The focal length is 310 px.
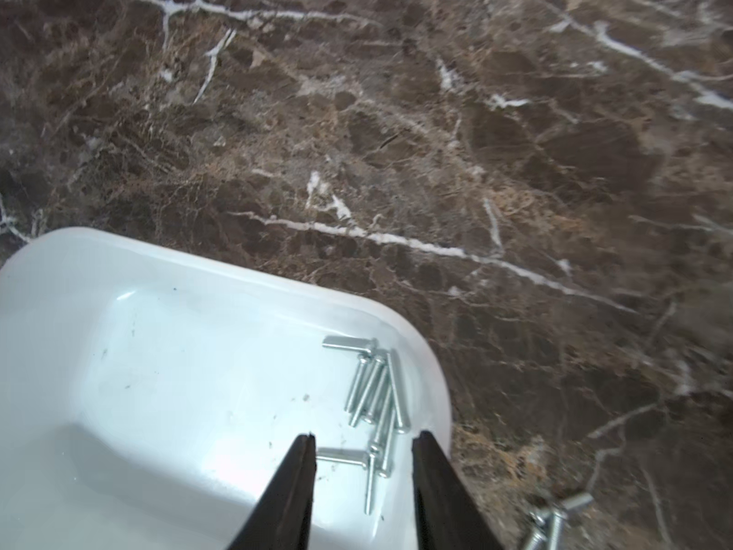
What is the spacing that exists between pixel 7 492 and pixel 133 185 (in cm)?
19.8

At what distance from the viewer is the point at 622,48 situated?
0.757 feet

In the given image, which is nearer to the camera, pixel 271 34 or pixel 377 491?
pixel 377 491

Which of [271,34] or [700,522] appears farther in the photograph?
[271,34]

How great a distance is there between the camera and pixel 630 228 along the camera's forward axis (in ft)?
0.67

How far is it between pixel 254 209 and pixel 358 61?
0.14 metres

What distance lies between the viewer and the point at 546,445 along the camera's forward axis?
183 millimetres

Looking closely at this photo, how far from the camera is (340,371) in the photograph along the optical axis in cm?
19.7

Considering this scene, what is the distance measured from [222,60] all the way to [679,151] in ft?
1.13

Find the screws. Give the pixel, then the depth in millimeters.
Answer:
[374,395], 192 millimeters

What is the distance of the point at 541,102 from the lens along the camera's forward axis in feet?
0.74

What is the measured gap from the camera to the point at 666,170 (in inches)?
8.27

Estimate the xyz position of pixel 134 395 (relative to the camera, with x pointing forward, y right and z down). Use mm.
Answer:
(204, -157, 76)

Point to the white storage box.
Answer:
(64,243)

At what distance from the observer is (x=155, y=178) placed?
9.43 inches

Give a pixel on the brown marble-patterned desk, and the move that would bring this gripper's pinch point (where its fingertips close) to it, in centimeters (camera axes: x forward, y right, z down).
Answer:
(541, 189), offset (11.9, 12.1, -10.5)

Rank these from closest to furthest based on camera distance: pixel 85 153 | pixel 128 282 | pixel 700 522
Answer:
1. pixel 700 522
2. pixel 128 282
3. pixel 85 153

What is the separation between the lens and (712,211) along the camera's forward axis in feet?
0.67

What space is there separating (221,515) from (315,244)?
16.9 centimetres

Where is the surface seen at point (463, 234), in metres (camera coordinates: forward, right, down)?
(0.212, 0.066, -0.025)
